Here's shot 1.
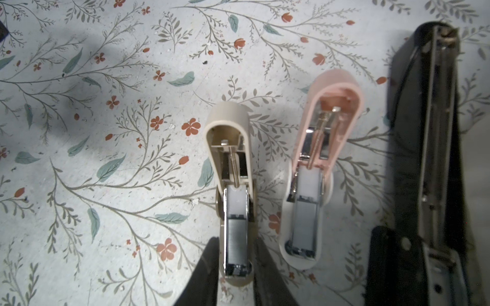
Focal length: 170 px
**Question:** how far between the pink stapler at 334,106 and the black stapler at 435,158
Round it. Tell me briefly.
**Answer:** About 0.07 m.

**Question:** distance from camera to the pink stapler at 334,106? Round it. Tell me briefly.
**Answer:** Roughly 0.08 m from the viewpoint.

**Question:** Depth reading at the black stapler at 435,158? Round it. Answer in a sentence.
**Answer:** I'd say 0.10 m.

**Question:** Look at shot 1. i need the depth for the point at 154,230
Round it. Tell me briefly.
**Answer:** Roughly 0.14 m from the viewpoint.

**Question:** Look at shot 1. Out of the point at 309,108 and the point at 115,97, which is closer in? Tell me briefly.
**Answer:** The point at 309,108, by the look of it.

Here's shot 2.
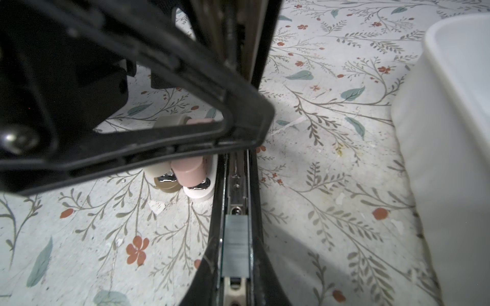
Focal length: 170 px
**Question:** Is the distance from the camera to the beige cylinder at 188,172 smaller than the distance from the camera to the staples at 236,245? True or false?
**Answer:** False.

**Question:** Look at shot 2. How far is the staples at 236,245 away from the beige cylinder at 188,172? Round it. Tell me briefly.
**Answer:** About 0.05 m apart.

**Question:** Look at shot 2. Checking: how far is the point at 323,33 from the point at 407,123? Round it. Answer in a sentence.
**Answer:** I'd say 0.20 m.

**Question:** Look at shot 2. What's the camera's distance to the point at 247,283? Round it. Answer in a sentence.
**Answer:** Its depth is about 0.06 m.

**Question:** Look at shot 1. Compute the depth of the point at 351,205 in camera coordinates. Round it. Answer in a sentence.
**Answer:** The point at 351,205 sits about 0.12 m away.

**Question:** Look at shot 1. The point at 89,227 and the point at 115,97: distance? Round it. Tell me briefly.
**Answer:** roughly 0.12 m

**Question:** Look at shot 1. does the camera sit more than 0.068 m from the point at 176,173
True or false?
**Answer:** True.

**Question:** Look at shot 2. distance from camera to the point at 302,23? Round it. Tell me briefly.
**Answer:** 0.29 m or so.

